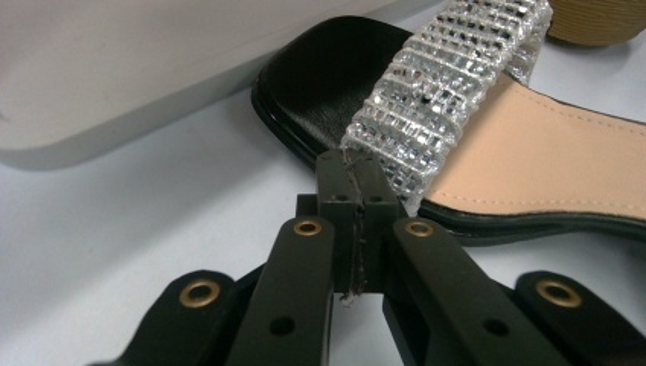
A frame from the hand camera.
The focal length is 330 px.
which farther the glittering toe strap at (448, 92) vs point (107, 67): point (107, 67)
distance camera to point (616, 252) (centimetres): 12.8
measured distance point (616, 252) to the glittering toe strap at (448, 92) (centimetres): 10.2
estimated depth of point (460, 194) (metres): 0.101
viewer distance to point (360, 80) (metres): 0.119
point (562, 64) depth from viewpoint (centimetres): 18.2
